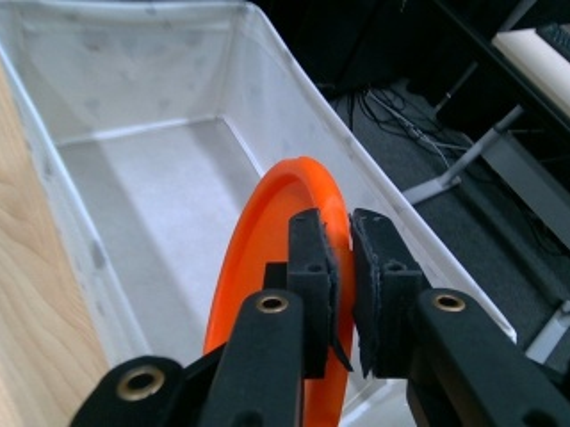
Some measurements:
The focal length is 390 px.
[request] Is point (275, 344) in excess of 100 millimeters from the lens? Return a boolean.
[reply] False
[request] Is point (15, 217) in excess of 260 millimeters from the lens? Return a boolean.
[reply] True
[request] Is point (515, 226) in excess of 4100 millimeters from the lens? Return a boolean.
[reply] False
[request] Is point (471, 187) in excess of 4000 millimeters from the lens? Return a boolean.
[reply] False
